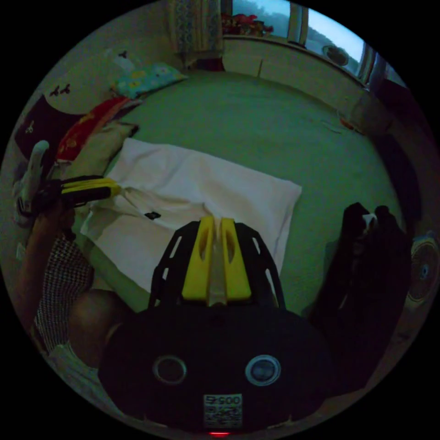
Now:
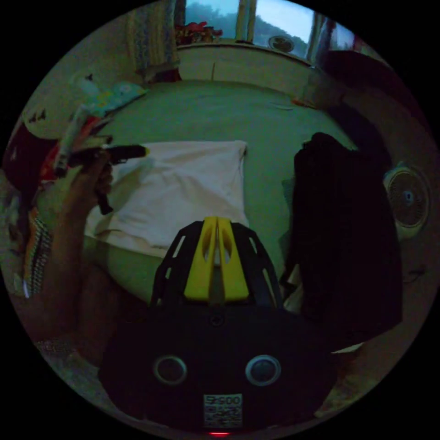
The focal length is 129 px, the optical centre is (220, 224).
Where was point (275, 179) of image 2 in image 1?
[316, 237]
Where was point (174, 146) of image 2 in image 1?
[209, 163]
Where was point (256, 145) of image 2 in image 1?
[305, 183]
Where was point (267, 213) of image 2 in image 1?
[297, 280]
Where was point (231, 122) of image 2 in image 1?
[279, 141]
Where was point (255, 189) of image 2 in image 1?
[293, 249]
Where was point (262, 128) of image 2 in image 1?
[313, 158]
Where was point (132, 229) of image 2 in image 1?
[149, 263]
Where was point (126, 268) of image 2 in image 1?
[138, 298]
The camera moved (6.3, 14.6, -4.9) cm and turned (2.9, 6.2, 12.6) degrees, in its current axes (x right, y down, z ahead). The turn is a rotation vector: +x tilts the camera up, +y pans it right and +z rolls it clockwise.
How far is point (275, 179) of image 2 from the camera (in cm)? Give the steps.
Match in image 1: (316, 237)
Lens distortion: too large to triangulate
Depth by eye ≈ 39.0 cm
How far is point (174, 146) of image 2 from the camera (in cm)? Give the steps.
Match in image 1: (209, 163)
Lens distortion: too large to triangulate
Depth by eye ≈ 43.6 cm
